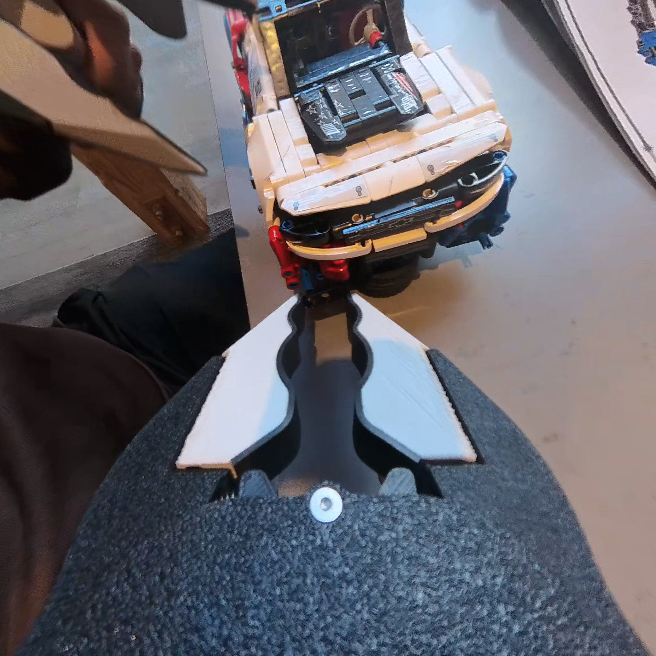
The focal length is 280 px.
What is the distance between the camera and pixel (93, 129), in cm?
Approx. 12.6 centimeters.
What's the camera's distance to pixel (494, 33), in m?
Approx. 0.242 meters.
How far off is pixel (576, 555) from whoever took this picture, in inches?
Approx. 1.9 inches.
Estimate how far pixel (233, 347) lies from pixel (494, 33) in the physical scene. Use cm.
Approx. 35.1 centimeters.
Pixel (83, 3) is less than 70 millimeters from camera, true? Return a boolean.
False
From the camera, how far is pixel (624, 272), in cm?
Approx. 15.5 centimeters.
